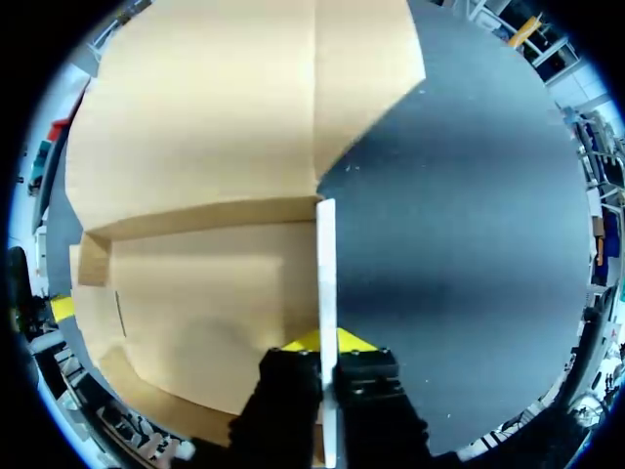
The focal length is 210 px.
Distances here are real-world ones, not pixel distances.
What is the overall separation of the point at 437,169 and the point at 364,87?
76mm

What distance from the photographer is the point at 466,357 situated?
0.363ft

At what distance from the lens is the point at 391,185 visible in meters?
0.108

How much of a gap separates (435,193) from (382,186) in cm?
3.4

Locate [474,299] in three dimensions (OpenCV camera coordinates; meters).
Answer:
(0.100, 0.033, 0.110)

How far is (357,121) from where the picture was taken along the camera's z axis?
4.23 inches

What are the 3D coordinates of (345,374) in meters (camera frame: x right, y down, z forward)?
(0.007, 0.043, 0.062)

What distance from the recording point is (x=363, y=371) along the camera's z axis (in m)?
0.062

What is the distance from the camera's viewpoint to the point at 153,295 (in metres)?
0.107

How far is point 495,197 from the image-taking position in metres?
0.109

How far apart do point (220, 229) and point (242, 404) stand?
122 mm

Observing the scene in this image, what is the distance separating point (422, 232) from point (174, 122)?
202 mm

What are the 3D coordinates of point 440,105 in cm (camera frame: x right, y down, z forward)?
(8.6, -11.0, 10.8)

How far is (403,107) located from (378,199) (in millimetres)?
73

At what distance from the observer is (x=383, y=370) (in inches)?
2.45

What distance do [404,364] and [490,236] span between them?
0.105 metres

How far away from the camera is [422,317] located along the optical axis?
0.358 feet

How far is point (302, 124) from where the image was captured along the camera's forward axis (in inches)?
4.20
